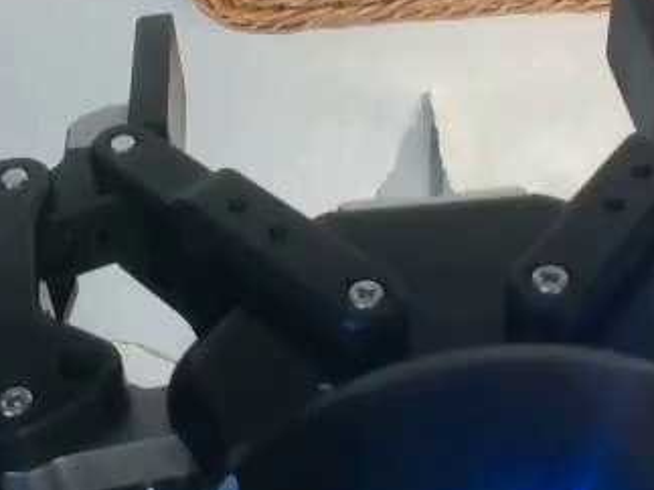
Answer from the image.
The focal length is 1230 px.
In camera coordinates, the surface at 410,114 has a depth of 71.0 cm.
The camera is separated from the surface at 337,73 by 68.6 cm.
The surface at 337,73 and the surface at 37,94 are 17.2 cm apart.
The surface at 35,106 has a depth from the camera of 69.8 cm.
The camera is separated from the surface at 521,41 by 67.2 cm.
